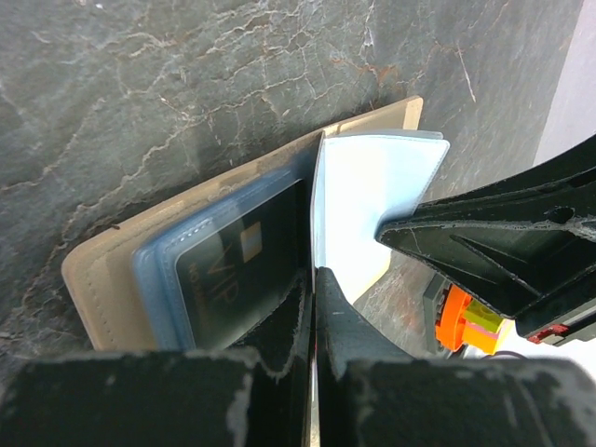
depth from camera for the spot at pixel (x=227, y=27)
1. 8.9 inches
2. 4.1 inches

2

the spot at pixel (x=454, y=156) vs the spot at pixel (x=243, y=105), which is further away
1. the spot at pixel (x=243, y=105)
2. the spot at pixel (x=454, y=156)

2

Along the viewing direction, how far away is the spot at pixel (x=263, y=73)?
1. 1.1 inches
2. 4.6 inches
3. 9.6 inches
4. 2.2 inches

2

